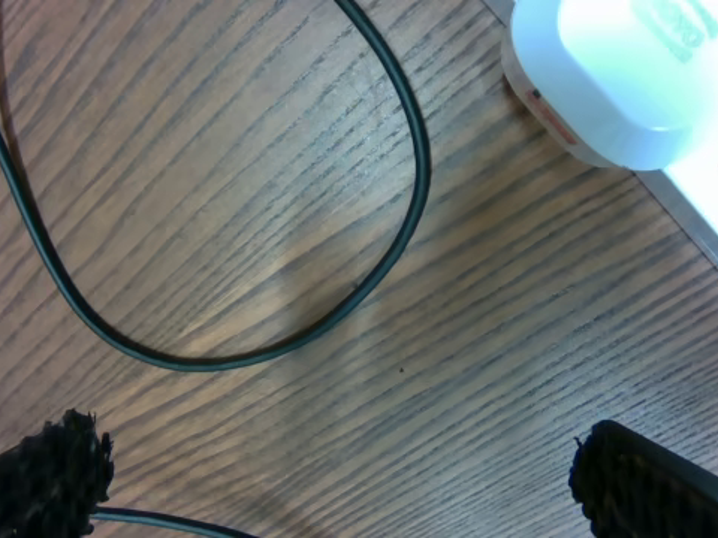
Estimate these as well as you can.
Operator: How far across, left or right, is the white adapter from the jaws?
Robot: right by 63 mm
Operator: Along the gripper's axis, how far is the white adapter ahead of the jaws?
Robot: about 29 mm
